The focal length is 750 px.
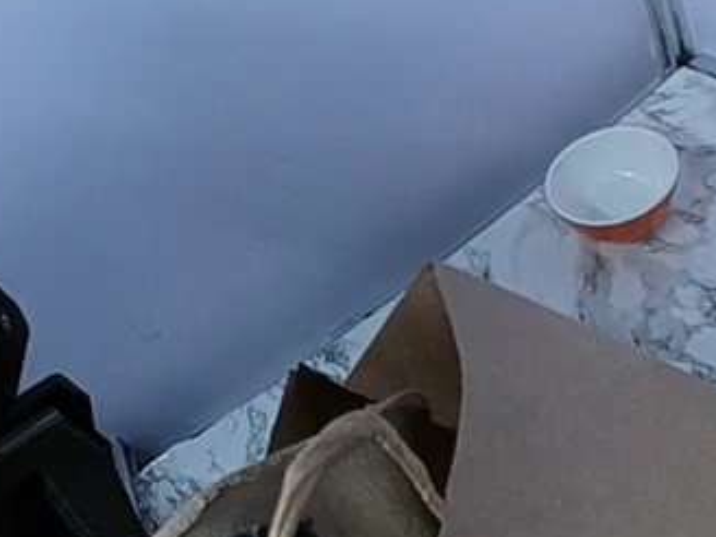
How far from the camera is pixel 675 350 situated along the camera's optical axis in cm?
53.7

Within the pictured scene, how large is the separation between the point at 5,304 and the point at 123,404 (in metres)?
0.610

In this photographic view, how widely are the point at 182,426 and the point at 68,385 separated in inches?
22.04

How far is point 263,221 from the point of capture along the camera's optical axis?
67.4cm

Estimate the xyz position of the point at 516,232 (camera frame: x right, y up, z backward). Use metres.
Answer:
(0.148, 0.032, -0.696)

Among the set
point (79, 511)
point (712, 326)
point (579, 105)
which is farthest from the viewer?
point (579, 105)

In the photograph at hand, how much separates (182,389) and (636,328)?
428 millimetres

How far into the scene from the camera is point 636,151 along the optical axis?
63.0 centimetres

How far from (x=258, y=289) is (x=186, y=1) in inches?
10.99

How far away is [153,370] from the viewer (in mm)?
704

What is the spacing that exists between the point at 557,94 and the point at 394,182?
202 mm

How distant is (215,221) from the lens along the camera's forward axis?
654 mm

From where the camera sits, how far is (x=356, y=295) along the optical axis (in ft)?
2.492

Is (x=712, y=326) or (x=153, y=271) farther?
(x=153, y=271)

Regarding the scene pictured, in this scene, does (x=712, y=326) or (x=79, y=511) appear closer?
(x=79, y=511)

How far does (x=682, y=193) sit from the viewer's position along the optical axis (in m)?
0.634

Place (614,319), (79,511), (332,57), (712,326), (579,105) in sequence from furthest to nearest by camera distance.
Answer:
(579,105)
(332,57)
(614,319)
(712,326)
(79,511)

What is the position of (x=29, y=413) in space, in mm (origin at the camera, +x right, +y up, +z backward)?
(-95, -45, -204)

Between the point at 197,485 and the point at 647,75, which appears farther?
the point at 647,75

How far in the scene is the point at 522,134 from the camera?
75.5 centimetres

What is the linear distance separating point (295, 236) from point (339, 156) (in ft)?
0.281

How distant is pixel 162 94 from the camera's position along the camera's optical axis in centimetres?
57.9

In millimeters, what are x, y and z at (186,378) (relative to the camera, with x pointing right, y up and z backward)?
(-166, -110, -724)
